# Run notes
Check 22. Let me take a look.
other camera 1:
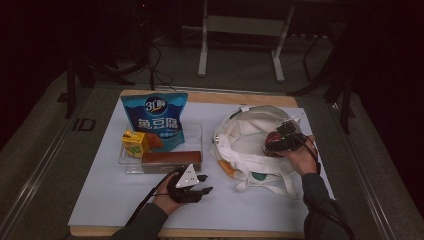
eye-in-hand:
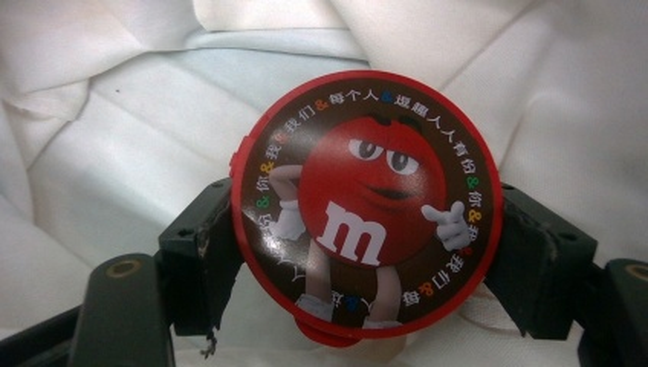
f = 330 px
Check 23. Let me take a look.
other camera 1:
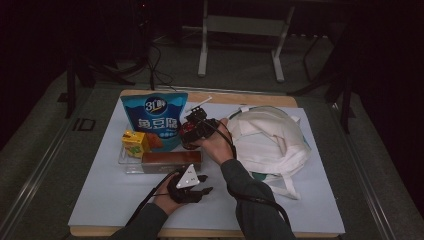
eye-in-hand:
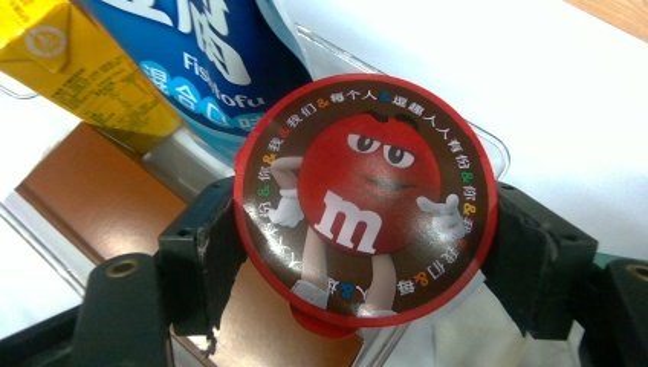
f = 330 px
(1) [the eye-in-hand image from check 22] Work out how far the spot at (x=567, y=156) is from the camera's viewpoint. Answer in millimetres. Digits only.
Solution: 114
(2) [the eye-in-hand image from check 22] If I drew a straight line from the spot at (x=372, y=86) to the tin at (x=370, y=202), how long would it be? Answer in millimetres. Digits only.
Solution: 30
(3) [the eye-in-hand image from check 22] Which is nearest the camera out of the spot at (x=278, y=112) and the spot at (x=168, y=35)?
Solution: spot at (x=278, y=112)
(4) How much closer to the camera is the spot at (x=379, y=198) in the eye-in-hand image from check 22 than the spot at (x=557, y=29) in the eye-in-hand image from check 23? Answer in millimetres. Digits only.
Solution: 161
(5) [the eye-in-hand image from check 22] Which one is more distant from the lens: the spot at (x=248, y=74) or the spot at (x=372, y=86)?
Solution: spot at (x=248, y=74)
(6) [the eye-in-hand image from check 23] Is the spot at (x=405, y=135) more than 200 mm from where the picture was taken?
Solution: nope
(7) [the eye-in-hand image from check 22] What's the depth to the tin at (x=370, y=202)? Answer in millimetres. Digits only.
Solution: 82
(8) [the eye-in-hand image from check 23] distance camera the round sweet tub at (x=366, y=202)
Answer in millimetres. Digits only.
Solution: 82
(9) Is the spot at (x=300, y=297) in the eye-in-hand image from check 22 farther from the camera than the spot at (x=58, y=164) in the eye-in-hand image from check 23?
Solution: nope
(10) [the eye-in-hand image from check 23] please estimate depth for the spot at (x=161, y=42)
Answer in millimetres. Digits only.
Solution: 111
